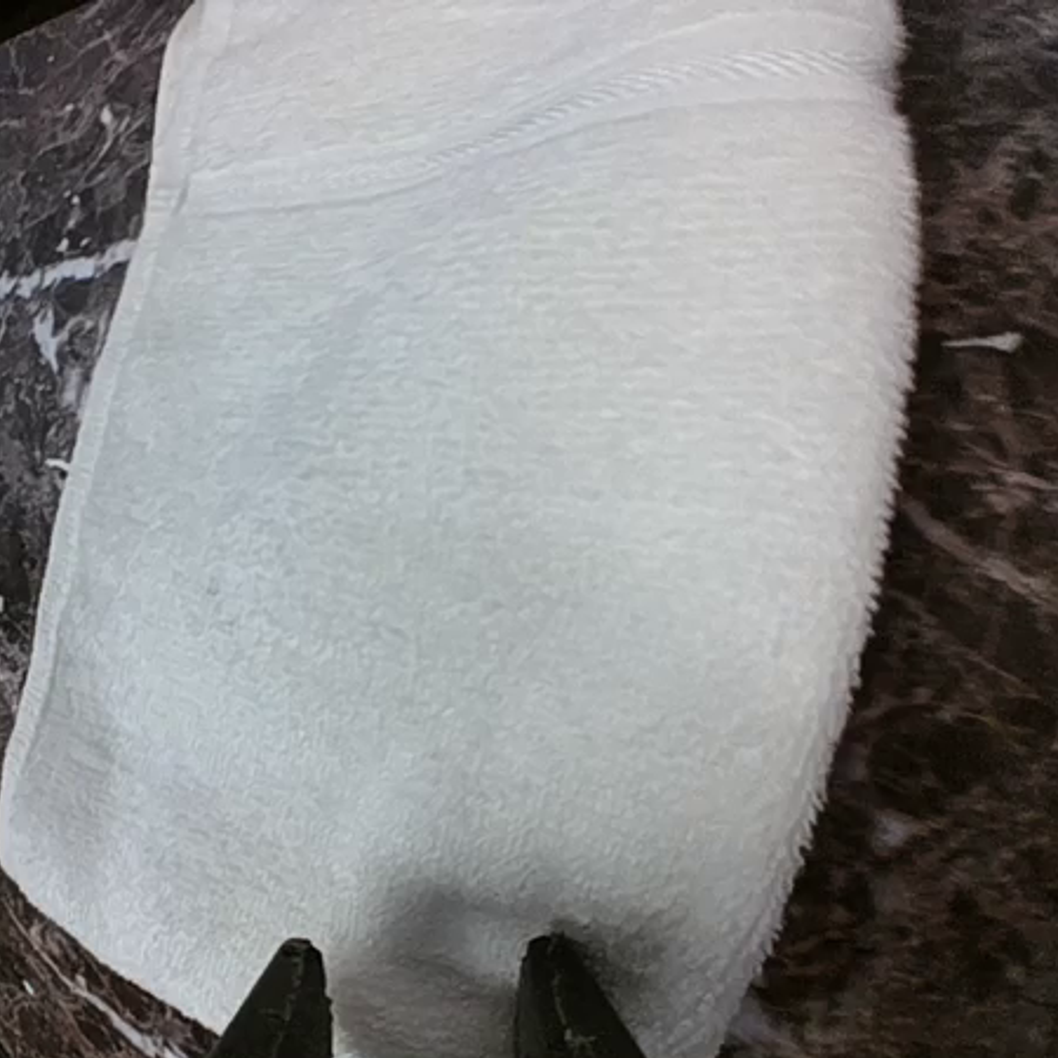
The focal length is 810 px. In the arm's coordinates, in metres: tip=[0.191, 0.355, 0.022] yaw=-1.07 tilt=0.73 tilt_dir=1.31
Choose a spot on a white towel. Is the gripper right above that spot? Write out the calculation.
White towel: at (466, 553)
Where the gripper would land: (442, 961)
Gap right in the picture ≈ 0.002 m
Gap up in the picture ≈ 0.054 m
Picture right, in the arm's axes = (cos(yaw), sin(yaw)) = (cos(-1.07), sin(-1.07)) = (0.480, -0.877)
Picture up, in the arm's axes = (-sin(yaw), cos(yaw)) = (0.877, 0.480)
Move = gap right × picture right + gap up × picture up = 0.002 × (0.480, -0.877) + 0.054 × (0.877, 0.480) = (0.048, 0.024) m
Target = tip + move = (0.191, 0.355) + (0.048, 0.024) = (0.239, 0.379) m
Length of the move = √(0.048² + 0.024²) = 0.054 m
Lined up (within 0.02 m)? 0.054 ≥ 0.02, so no
